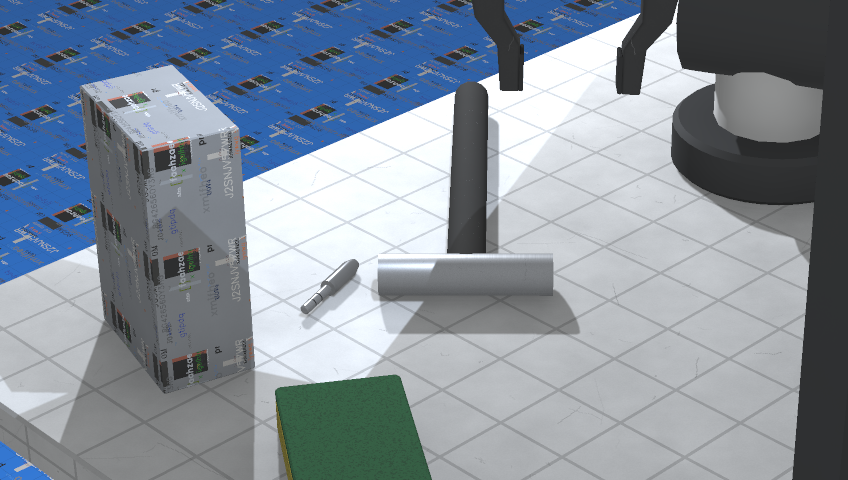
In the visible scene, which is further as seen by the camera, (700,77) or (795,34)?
(700,77)

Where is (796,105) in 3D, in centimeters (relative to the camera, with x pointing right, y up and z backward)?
(25.2, 9.1, -145.8)

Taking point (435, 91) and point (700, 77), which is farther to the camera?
point (435, 91)

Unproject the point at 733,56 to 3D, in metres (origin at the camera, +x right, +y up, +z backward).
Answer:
(0.207, 0.123, -1.441)

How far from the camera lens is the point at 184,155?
1.209m

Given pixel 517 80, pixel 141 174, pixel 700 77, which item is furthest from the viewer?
pixel 700 77

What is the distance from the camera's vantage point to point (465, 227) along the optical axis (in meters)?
1.393

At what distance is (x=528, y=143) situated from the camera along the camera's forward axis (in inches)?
61.15

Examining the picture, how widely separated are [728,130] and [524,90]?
0.660ft

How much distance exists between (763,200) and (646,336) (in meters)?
0.189

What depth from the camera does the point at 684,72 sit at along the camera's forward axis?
165.4 cm

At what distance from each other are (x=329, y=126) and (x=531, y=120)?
6.548 ft

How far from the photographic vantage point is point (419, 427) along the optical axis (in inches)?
48.77

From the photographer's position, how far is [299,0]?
403.5 cm

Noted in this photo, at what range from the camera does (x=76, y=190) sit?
3.383 m

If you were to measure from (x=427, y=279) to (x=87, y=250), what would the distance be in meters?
0.238

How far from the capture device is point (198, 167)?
121.7 centimetres

